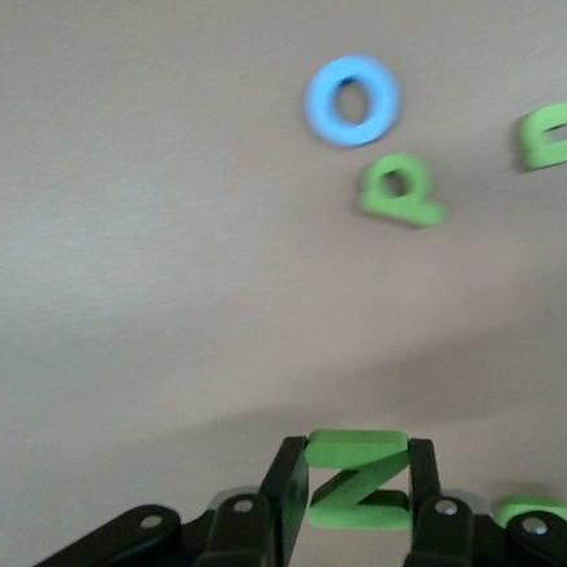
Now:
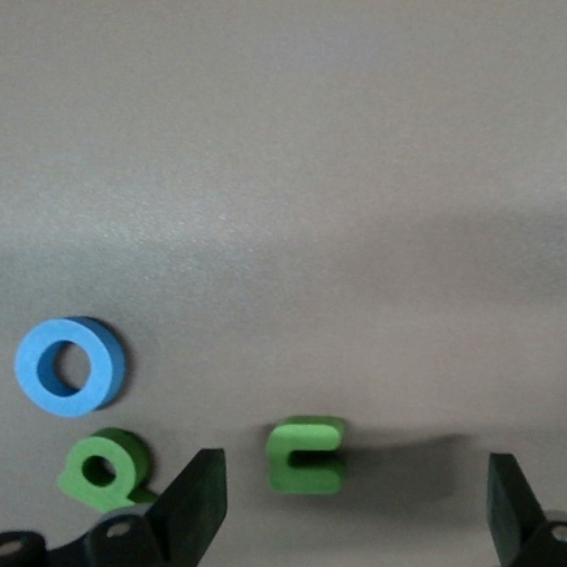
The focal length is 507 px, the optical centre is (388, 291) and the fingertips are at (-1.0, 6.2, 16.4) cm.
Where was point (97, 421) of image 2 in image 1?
[377, 150]
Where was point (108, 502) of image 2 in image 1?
[409, 207]
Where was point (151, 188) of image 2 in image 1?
out of view
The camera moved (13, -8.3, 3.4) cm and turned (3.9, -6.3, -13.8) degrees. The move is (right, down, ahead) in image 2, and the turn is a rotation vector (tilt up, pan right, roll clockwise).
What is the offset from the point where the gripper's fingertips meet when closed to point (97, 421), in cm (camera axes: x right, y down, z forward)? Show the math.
Match in image 1: (377, 150)
Lens distortion: small
With the camera's turn undone = (377, 150) rotated by (-3.9, 6.3, 13.8) degrees = (462, 193)
Parallax in x = 462 − 97 = 365 px
Pixels from centre = 462 − 388 = 74 px
Depth = (focal length × move right − pixels from centre × move ahead) / parallax = (507 × 13 − 74 × 3.4) / 365 = (6591 − 251.6) / 365 = 6339.4 / 365 = 17.4 cm
Right of the camera = (x − centre x) × depth / focal length = (97 − 388) × 17.4 / 507 = -10.0 cm
Down from the camera = (y − centre y) × depth / focal length = (421 − 291) × 17.4 / 507 = 4.5 cm
Offset = (right, down, depth) − fingertips = (-10.0, 4.5, 17.4) − (-1.0, 6.2, 16.4) = (-9.0, -1.7, 1.0) cm
Between the fingers? no
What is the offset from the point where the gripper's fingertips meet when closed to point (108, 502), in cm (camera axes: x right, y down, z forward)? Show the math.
Match in image 1: (409, 207)
Lens distortion: small
With the camera's turn undone = (409, 207) rotated by (-3.9, 6.3, 13.8) degrees = (480, 255)
Parallax in x = 480 − 108 = 372 px
Pixels from centre = 480 − 388 = 92 px
Depth = (focal length × move right − pixels from centre × move ahead) / parallax = (507 × 13 − 92 × 3.4) / 372 = (6591 − 312.8) / 372 = 6278.2 / 372 = 16.9 cm
Right of the camera = (x − centre x) × depth / focal length = (108 − 388) × 16.9 / 507 = -9.3 cm
Down from the camera = (y − centre y) × depth / focal length = (502 − 291) × 16.9 / 507 = 7.0 cm
Offset = (right, down, depth) − fingertips = (-9.3, 7.0, 16.9) − (-1.0, 6.2, 16.4) = (-8.3, 0.8, 0.5) cm
Between the fingers? no
